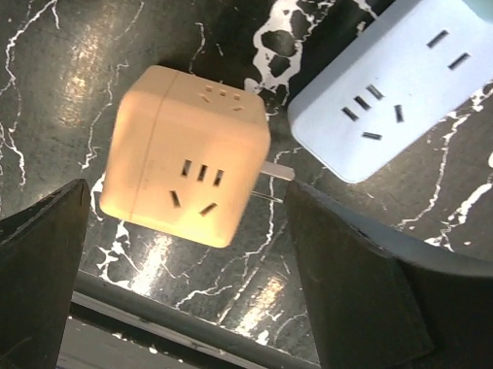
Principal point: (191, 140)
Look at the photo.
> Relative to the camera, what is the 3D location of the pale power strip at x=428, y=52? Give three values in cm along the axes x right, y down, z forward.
9.0, -3.3, 14.4
